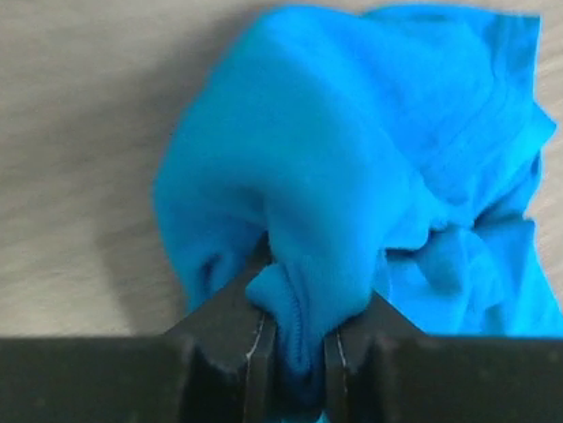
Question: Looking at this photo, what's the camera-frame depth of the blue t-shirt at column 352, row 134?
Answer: 15.5 centimeters.

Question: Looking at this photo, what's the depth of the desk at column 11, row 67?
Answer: 17.3 centimeters.

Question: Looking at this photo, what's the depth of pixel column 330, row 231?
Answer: 11.5 centimeters.

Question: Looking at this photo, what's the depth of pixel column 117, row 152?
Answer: 19.5 centimeters.

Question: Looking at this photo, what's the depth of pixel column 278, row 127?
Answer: 15.6 centimeters.

